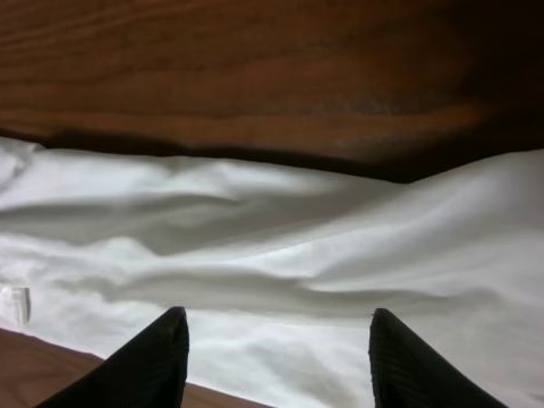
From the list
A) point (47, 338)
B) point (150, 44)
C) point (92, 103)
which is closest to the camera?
point (150, 44)

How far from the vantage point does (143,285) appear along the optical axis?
0.242 metres

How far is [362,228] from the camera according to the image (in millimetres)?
168

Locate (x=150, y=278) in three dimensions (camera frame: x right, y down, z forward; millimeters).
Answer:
(-78, 47, 237)

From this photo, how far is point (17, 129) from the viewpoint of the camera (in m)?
0.271

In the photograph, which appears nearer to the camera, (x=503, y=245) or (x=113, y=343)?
(x=503, y=245)

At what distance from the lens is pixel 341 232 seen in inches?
6.80

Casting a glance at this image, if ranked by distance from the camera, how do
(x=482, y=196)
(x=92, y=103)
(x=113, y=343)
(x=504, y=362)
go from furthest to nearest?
(x=113, y=343), (x=92, y=103), (x=504, y=362), (x=482, y=196)

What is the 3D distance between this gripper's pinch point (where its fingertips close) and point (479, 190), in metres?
0.104

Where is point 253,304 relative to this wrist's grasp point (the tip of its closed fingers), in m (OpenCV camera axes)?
(-0.012, 0.023, 0.115)

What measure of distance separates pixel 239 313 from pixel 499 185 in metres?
0.148

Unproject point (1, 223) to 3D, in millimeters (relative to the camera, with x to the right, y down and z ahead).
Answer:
(-206, 15, 283)

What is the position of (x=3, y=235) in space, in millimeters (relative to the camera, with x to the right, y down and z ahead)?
(-203, 24, 280)

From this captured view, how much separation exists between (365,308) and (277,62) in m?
0.131

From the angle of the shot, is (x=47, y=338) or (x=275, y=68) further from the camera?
(x=47, y=338)

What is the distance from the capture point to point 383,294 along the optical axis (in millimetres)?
181

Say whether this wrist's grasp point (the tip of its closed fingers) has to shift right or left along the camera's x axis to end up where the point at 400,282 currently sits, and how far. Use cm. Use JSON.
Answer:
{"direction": "right", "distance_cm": 5.9}

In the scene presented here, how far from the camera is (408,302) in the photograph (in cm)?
17.8

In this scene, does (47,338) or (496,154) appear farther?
(47,338)

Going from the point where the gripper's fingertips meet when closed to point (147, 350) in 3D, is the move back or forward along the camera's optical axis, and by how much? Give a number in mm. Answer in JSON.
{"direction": "back", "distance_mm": 25}

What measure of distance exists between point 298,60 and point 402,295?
0.124 meters

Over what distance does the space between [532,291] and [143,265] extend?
207 mm

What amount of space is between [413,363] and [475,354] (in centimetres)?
13.6

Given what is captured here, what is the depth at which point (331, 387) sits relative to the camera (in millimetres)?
211

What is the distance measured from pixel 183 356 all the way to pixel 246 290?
118mm

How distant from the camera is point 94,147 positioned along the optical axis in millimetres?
244

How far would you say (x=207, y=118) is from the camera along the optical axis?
203 millimetres
